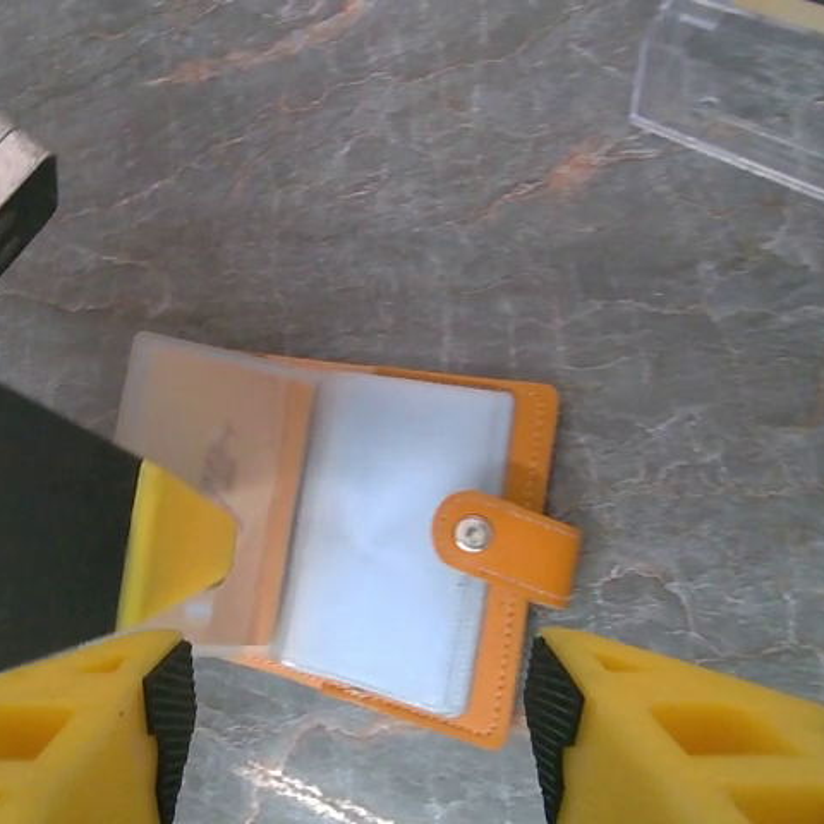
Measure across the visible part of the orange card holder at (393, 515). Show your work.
Actual size ≈ 10.3 cm
Edges: (321, 690), (363, 367)
Apparent size = √((363 - 321)² + (690 - 367)²) = 326 px
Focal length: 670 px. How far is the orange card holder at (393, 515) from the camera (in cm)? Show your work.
Depth = focal length · actual size / apparent size = 670 · 10.3 / 326 = 21.2 cm
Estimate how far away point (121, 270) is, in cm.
27.4
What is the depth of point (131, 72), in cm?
29.0
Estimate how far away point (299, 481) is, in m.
0.217
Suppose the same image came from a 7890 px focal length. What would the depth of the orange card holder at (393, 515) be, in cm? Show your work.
Depth = focal length · actual size / apparent size = 7890 · 10.3 / 326 = 249.3 cm
